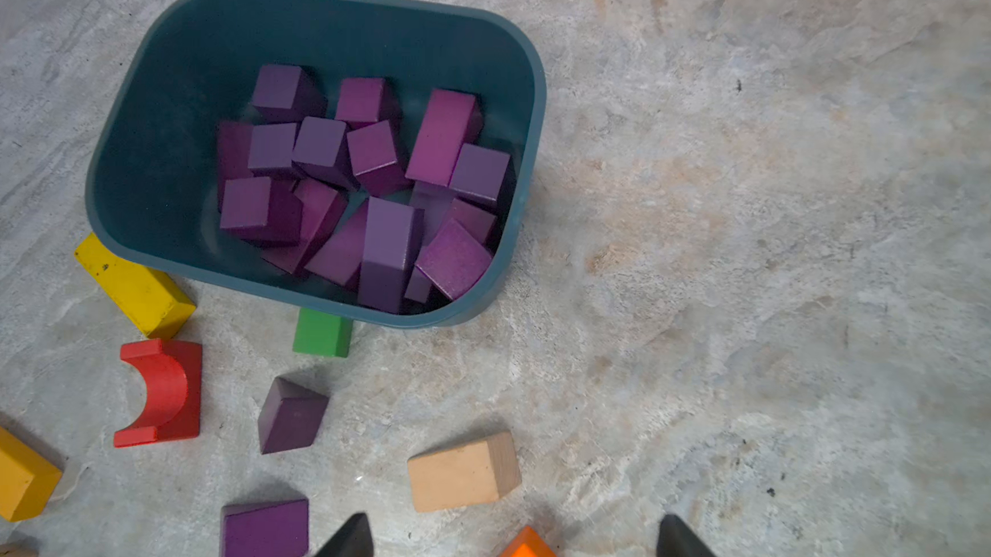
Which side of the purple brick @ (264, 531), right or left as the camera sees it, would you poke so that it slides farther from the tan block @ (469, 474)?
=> right
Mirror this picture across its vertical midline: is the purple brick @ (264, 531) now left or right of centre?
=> right
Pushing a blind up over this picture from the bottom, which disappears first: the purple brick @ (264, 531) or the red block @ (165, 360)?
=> the purple brick
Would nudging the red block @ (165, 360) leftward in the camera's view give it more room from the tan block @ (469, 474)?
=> yes
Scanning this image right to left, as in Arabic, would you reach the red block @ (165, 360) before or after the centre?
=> after
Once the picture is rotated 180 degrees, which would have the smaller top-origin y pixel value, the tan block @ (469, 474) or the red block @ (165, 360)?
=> the tan block
